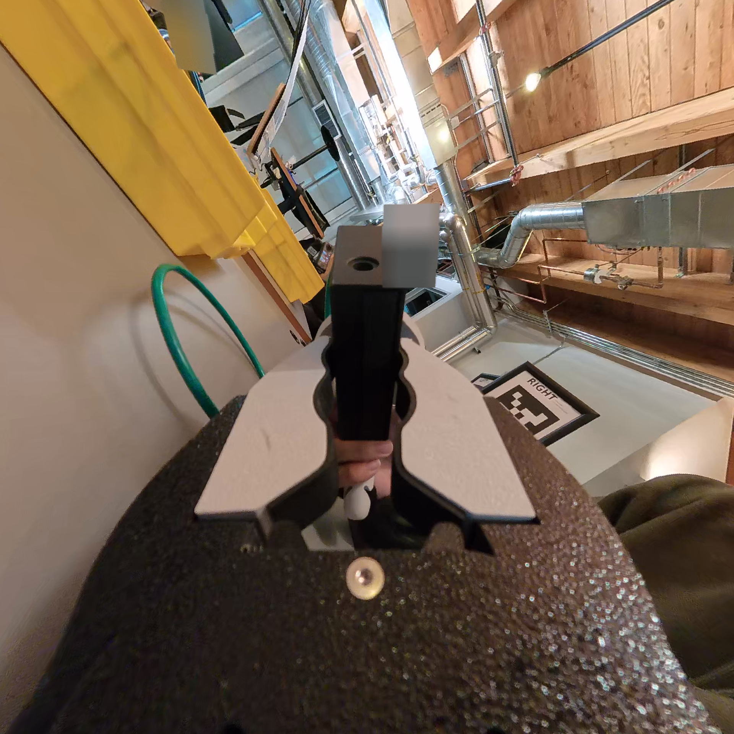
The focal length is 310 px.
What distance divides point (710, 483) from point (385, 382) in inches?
15.68

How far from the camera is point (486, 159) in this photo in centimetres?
386.8

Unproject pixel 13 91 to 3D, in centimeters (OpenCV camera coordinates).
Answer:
(-23.6, -18.4, 20.6)

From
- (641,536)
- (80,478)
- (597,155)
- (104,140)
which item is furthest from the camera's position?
(597,155)

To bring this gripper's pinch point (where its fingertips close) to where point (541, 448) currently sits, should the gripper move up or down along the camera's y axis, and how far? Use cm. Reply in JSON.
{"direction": "down", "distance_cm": 3.1}

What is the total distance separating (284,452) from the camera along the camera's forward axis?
7.5 cm

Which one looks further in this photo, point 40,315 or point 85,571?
point 40,315

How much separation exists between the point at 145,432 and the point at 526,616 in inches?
6.20

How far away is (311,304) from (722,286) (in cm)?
305.7

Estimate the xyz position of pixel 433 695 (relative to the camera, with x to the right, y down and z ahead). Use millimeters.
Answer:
(8, 41, 38)

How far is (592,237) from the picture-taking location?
219.8 centimetres

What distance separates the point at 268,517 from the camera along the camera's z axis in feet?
0.205

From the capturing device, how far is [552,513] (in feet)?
0.204

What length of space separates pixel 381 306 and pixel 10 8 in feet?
1.217

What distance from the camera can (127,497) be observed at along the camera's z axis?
115mm

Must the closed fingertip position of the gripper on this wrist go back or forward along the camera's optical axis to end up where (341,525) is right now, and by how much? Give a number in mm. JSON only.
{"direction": "forward", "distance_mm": 145}

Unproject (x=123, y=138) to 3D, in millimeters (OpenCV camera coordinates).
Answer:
(-204, -192, 258)

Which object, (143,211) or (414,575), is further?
(143,211)

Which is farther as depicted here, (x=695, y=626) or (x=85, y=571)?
(x=695, y=626)

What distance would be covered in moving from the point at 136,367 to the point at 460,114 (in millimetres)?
4749

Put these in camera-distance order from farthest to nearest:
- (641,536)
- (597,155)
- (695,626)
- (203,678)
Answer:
(597,155) → (641,536) → (695,626) → (203,678)

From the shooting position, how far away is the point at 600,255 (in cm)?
318.2

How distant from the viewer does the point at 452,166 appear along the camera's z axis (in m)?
3.473

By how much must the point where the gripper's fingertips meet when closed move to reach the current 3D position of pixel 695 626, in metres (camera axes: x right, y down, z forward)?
(0.241, 0.201, 0.082)

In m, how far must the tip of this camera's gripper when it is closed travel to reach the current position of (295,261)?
0.691

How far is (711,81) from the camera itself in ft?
6.079

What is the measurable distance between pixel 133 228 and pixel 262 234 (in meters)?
0.242
